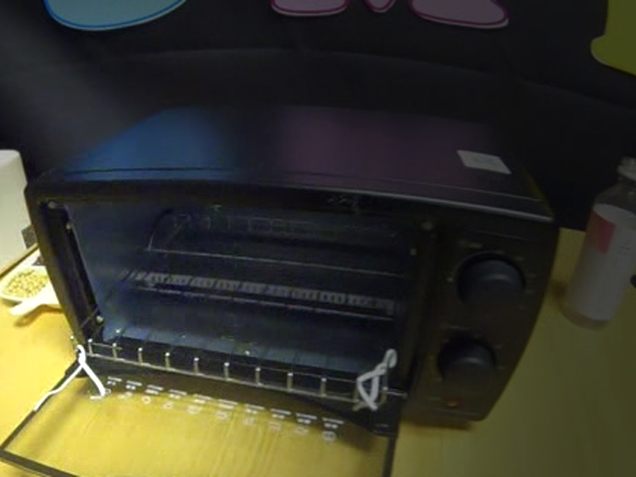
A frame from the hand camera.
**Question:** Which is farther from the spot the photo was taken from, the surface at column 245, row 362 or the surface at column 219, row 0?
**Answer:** The surface at column 219, row 0

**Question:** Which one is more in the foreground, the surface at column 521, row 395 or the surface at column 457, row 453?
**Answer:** The surface at column 457, row 453

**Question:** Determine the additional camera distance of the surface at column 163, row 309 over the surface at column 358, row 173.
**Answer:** Approx. 0.131 metres

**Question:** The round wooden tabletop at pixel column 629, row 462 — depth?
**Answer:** Approx. 0.303 metres

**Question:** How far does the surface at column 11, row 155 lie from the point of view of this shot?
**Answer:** Approx. 0.530 metres

